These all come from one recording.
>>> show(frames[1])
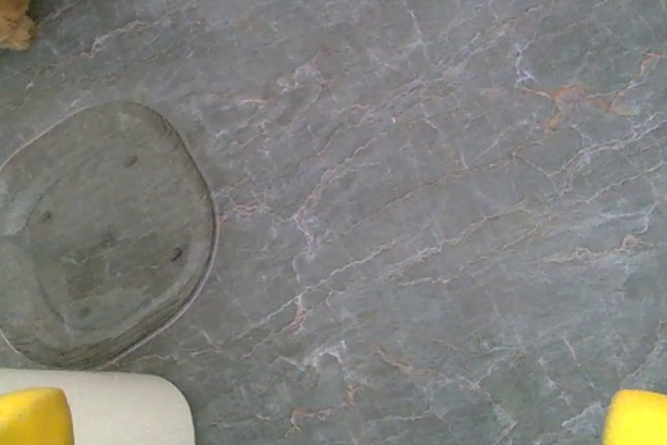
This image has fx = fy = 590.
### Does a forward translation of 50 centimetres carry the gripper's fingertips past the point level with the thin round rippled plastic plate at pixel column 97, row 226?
Yes.

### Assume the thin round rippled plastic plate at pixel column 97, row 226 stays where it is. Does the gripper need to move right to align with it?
No.

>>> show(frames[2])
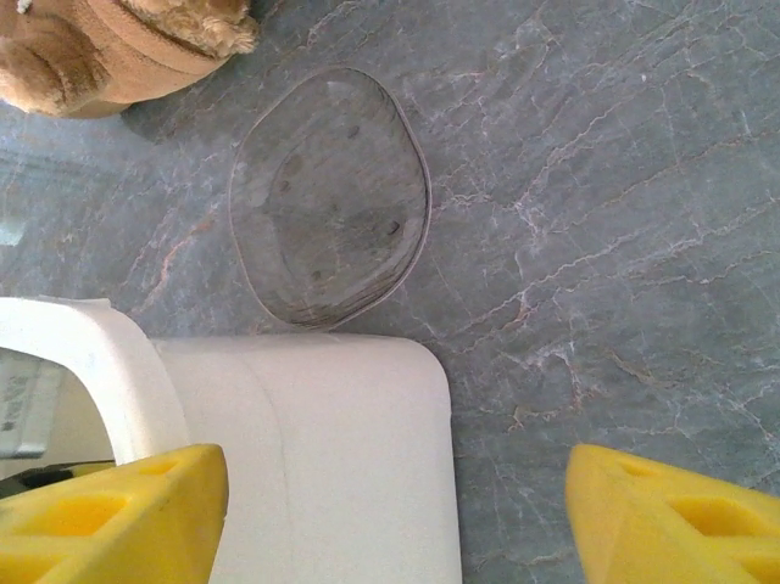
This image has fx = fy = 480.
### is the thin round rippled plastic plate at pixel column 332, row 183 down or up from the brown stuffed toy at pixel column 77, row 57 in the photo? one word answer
down

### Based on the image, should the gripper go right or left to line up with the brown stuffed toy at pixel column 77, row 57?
left

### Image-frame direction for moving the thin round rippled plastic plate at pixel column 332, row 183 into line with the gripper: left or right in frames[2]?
right

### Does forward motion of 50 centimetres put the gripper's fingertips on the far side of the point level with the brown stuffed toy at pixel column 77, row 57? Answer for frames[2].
Yes.

